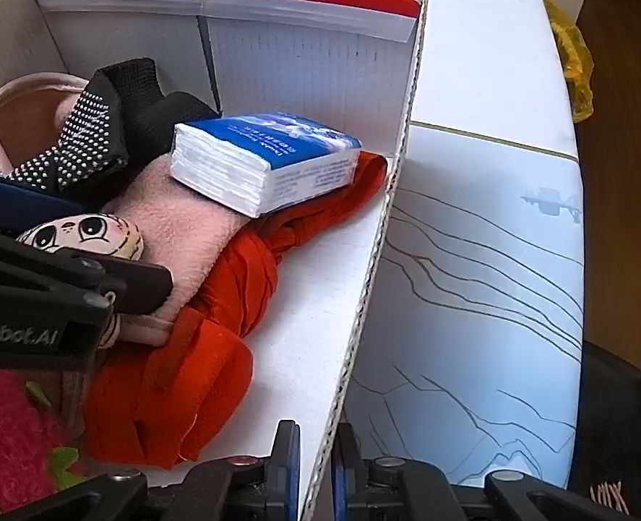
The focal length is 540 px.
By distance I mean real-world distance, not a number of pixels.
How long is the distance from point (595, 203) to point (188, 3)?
1181 mm

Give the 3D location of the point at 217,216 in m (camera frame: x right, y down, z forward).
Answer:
(-0.041, -0.018, 0.214)

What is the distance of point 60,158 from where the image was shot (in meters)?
0.208

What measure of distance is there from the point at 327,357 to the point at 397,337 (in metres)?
0.034

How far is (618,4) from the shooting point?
167.9 cm

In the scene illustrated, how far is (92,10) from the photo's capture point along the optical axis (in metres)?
0.238

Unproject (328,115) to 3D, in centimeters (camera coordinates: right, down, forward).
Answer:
(0.4, -7.5, 27.1)

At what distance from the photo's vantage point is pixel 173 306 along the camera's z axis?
0.191 metres

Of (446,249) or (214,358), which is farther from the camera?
(446,249)

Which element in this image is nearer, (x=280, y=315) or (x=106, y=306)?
(x=106, y=306)

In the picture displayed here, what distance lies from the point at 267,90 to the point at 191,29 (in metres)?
0.051

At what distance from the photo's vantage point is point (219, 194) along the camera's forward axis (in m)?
0.214

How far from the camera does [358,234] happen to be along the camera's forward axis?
0.266 m

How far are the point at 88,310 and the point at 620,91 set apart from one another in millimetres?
1678

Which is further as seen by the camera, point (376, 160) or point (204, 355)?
point (376, 160)

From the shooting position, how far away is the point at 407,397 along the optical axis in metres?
0.228

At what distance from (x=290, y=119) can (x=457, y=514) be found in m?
0.215

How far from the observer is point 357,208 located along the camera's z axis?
0.263 meters

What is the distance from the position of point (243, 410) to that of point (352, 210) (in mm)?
108

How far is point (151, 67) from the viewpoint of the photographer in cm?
26.0

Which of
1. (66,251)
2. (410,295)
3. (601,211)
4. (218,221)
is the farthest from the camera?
(601,211)

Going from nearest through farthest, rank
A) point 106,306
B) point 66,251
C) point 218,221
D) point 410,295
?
point 106,306 → point 66,251 → point 218,221 → point 410,295

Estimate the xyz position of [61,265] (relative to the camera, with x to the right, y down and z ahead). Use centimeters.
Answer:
(-6.7, 0.0, 12.9)
